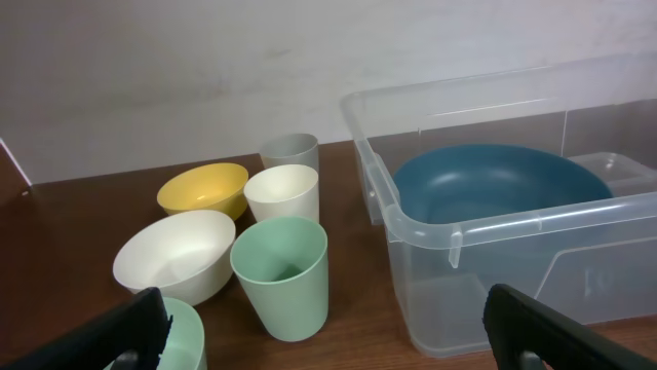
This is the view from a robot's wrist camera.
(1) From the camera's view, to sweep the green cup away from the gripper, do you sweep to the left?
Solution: Yes.
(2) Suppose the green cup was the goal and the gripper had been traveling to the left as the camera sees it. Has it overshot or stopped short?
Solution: Stopped short.
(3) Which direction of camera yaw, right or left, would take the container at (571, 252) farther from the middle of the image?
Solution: Left.
